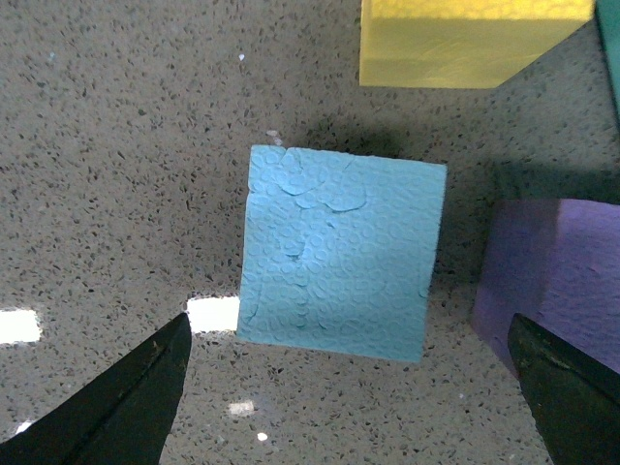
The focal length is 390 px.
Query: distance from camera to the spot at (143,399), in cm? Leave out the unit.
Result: 7.5
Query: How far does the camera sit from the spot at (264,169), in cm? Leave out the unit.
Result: 11.0
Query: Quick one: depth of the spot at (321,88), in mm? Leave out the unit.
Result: 161
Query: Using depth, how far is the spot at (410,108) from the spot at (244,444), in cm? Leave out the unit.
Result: 16.8
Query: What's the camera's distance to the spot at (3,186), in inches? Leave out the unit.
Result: 6.9
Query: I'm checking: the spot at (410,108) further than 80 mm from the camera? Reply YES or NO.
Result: YES.
